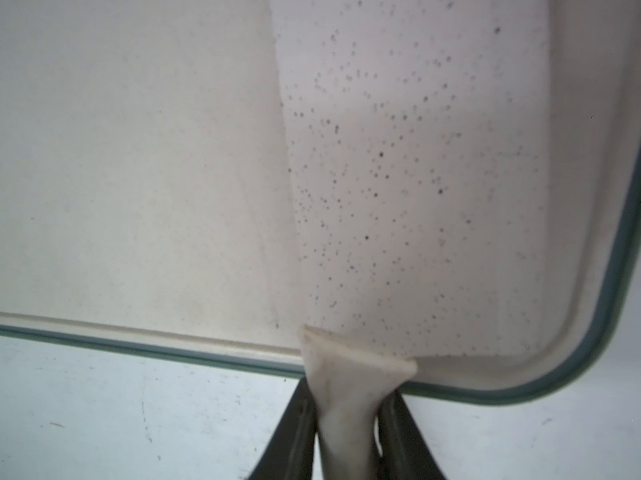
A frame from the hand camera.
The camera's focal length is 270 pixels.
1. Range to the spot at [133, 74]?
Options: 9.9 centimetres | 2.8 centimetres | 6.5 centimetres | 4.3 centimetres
9.9 centimetres
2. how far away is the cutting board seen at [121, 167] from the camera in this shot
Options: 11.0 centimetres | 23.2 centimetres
11.0 centimetres
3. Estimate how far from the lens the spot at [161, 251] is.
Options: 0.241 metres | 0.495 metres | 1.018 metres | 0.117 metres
0.117 metres
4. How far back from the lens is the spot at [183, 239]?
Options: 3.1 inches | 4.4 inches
4.4 inches
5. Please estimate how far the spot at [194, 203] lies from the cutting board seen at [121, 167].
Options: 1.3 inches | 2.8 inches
1.3 inches
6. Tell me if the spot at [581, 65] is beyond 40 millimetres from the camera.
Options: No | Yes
Yes
